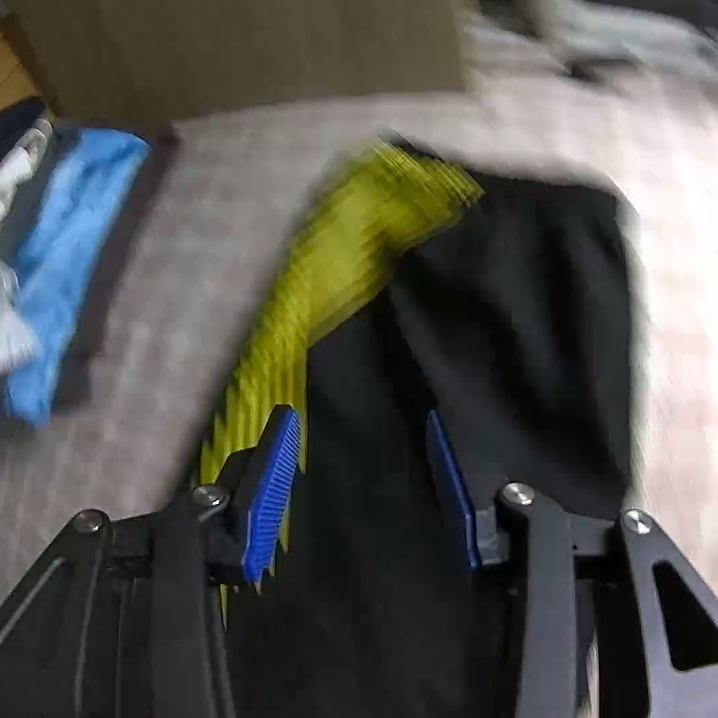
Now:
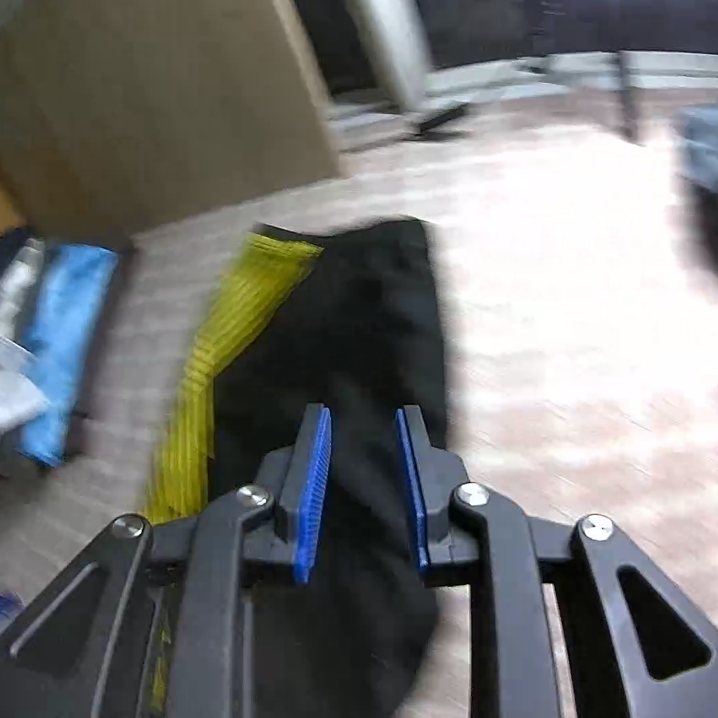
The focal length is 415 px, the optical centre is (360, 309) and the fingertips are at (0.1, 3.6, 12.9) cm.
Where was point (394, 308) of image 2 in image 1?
[584, 291]
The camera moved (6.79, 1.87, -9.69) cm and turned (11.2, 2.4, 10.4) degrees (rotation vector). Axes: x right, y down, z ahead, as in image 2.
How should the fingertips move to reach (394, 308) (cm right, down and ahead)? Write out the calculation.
Same point in image 1: (584, 291)
Lens distortion: large, but it has little effect on this depth
Corrected for the turn = (584, 291) rotated by (-11.2, -2.4, -10.4) degrees = (563, 334)
Disparity in x = 563 - 394 = 169 px
Pixels from centre = 563 - 360 = 203 px
Depth = (focal length * move right - pixels from centre * move ahead) / disparity = (415 * 6.79 - 203 * (-9.69)) / 169 = (2817.85 - (-1967.07)) / 169 = 4784.92 / 169 = 28.3 cm
Right of the camera = (x - centre x) * depth / focal length = (394 - 360) * 28.3 / 415 = 2.3 cm
Down from the camera = (y - centre y) * depth / focal length = (308 - 309) * 28.3 / 415 = -0.1 cm
From the fingertips = (right, down, depth) - fingertips = (2.3, -0.1, 28.3) - (0.1, 3.6, 12.9) = (2.2, -3.7, 15.4) cm
Would the fingertips close on that exact spot? no
